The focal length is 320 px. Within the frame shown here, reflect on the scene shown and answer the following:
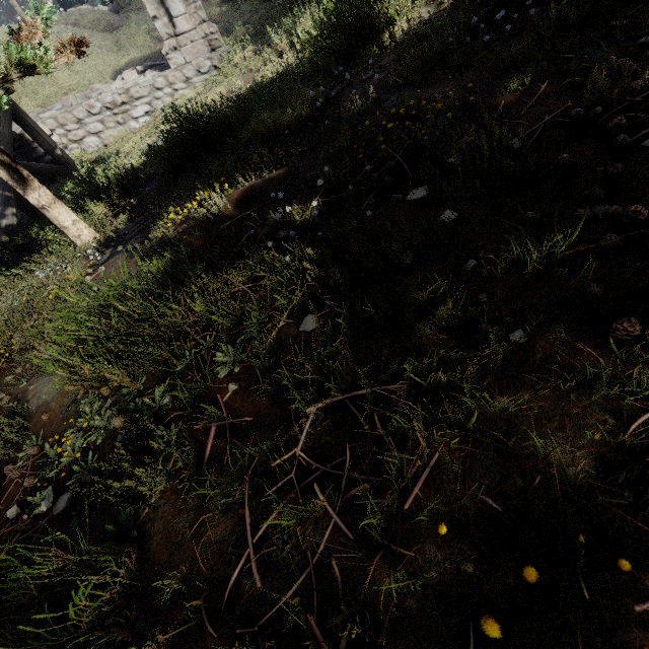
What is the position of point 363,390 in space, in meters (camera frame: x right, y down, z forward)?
(0.16, 0.27, 1.34)

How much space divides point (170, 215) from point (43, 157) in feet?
49.5

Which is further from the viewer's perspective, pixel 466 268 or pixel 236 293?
pixel 236 293

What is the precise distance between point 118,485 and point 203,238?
2.07m

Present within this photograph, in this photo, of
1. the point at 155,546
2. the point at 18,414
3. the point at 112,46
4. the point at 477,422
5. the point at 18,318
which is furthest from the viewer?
the point at 112,46

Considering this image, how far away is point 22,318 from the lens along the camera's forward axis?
13.4 ft

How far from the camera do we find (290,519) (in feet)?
3.67

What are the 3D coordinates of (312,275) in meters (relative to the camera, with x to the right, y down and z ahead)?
(-0.07, -0.28, 1.86)

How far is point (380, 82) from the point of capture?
3.53m

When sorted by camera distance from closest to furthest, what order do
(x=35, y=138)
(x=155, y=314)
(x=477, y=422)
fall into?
(x=477, y=422)
(x=155, y=314)
(x=35, y=138)

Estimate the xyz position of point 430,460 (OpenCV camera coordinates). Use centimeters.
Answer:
(35, 45, 106)

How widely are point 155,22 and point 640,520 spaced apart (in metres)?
18.0

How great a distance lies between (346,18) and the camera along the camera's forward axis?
195 inches

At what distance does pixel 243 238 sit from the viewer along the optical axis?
2.60 metres

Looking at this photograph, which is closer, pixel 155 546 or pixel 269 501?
pixel 269 501

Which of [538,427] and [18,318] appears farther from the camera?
[18,318]

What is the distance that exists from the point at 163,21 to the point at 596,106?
16501 millimetres

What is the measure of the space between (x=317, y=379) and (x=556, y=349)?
3.01ft

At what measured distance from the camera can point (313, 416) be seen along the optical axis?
1.32 meters

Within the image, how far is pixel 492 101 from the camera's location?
7.73 feet

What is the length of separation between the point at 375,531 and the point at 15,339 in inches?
176

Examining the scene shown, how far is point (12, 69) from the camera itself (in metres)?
3.84

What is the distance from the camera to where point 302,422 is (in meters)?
1.43
